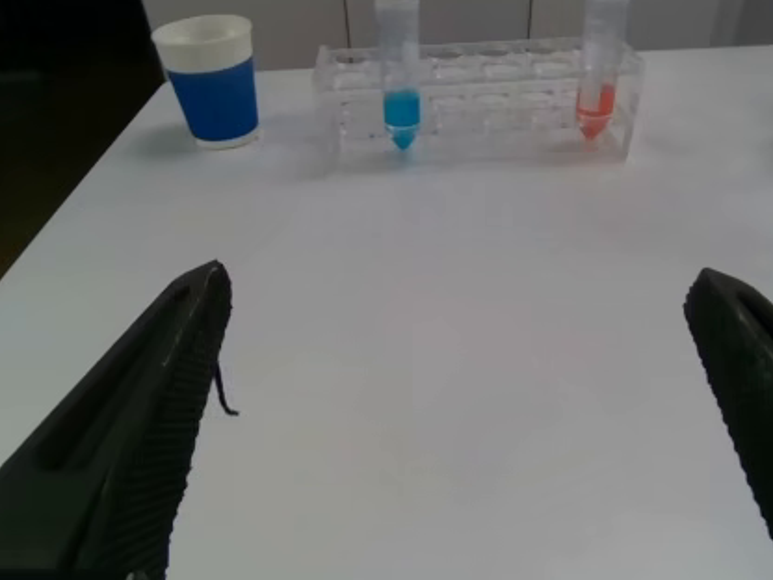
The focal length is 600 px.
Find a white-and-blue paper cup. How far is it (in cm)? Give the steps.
Pixel: (203, 41)
Endpoints: (200, 18), (211, 147)
Span in pixels = sqrt((211 - 200)**2 + (147 - 18)**2) = 129 px
Actual span ~ 10.5 cm
Depth = focal length * actual span / span in pixels = 600 * 10.5 / 129 = 48.8 cm
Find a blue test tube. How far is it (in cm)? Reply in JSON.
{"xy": [398, 2], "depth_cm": 41.3}
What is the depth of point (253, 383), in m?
0.306
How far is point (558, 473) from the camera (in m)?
0.258
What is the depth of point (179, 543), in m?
0.242
